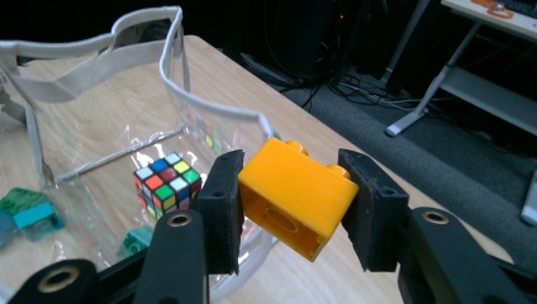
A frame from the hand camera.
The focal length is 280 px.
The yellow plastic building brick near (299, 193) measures 3.2 centimeters across.
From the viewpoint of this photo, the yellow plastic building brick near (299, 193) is 8.2 centimeters away.
